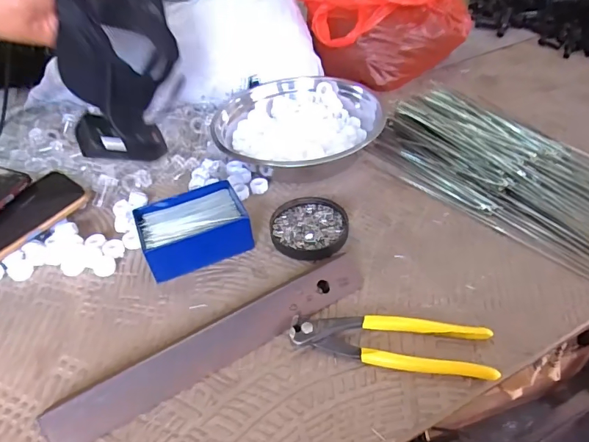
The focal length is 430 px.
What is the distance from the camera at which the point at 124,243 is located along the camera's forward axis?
48.3 centimetres

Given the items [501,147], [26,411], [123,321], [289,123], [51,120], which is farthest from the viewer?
[51,120]

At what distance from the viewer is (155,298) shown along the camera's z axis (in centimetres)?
43.4

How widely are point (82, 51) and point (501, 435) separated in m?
1.124

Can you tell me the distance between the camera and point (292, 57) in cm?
65.8

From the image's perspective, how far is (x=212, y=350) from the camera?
36.7 centimetres

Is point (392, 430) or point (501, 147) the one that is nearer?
point (392, 430)

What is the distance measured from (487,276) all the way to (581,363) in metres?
0.762

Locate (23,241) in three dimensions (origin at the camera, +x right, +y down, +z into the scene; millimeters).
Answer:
(-306, 24, 486)

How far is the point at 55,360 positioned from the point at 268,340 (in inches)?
7.64

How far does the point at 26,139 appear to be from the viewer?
644 mm

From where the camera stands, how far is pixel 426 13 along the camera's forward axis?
0.683m

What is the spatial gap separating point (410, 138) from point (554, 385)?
35.21 inches

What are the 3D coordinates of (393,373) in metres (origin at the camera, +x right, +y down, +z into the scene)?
(0.080, 0.124, 0.350)

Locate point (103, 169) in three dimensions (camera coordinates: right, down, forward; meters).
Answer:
(-0.253, -0.068, 0.571)

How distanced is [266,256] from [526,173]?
0.309 metres

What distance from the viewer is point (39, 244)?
0.488m

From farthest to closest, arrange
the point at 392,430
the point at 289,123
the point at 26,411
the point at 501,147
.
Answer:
the point at 289,123, the point at 501,147, the point at 26,411, the point at 392,430

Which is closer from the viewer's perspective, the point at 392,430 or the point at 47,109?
the point at 392,430

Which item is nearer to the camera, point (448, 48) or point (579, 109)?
point (579, 109)

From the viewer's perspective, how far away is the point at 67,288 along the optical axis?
1.485 ft

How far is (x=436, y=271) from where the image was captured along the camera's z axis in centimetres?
42.8

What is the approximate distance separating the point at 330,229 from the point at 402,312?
126 millimetres
